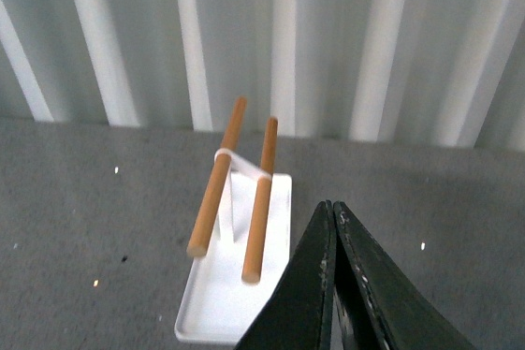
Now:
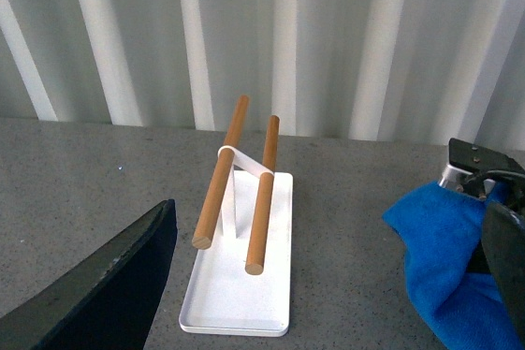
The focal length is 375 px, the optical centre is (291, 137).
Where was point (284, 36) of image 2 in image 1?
[282, 37]
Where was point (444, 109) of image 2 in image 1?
[444, 111]
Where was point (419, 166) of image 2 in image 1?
[420, 168]
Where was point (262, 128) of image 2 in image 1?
[261, 129]
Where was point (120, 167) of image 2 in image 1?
[116, 170]
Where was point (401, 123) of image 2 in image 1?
[401, 125]
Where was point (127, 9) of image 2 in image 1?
[124, 9]
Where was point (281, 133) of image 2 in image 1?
[279, 134]
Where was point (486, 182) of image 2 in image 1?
moved
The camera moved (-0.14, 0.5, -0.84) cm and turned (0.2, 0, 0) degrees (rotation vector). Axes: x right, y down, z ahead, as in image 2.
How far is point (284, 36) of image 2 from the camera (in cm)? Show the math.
Same point in image 1: (282, 37)
Lens distortion: small
With the camera's turn undone = (282, 37) rotated by (-0.2, 0, 0) degrees = (282, 38)
Parallax in x = 282 - 284 = -2 px, too small to triangulate
Depth ~ 58.3 cm
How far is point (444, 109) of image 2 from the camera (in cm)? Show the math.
Same point in image 1: (444, 111)
Lens distortion: small
With the camera's turn undone = (444, 111) rotated by (-0.2, 0, 0) degrees = (444, 112)
Parallax in y = 112 - 109 = 3 px, too small to triangulate
Depth ~ 66.3 cm
